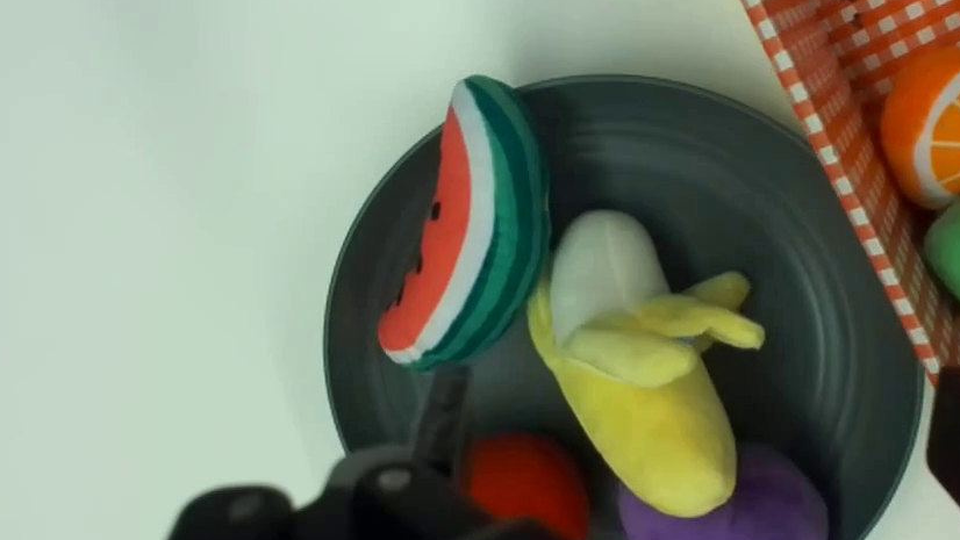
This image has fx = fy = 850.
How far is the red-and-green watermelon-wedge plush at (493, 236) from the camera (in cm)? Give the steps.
True size ≈ 4.7 cm
Edge pixels: (429, 216), (546, 254)
Size in pixels = √((546 - 429)² + (254 - 216)²) = 123 px
Distance from the camera = focal length · true size / size in pixels = 850 · 4.7 / 123 = 32.5 cm
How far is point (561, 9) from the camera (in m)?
0.368
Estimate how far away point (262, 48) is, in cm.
39.8
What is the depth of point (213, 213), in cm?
42.5
